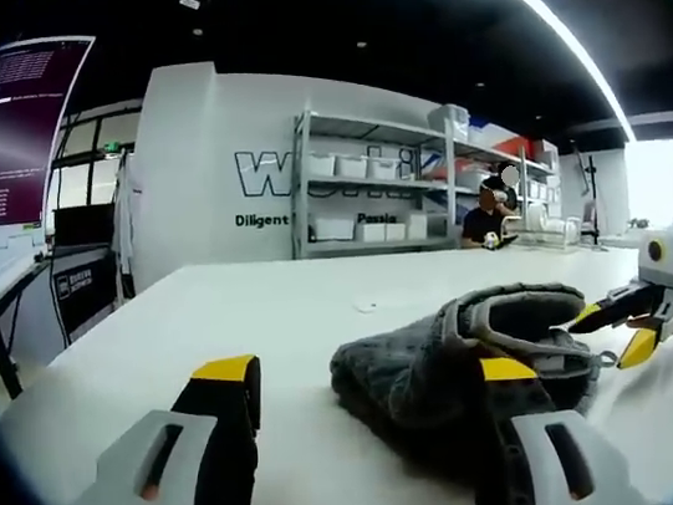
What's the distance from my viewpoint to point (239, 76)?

2.30 metres

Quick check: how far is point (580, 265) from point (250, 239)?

2.63 metres

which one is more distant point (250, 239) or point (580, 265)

Point (250, 239)

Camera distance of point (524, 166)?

2.93 metres

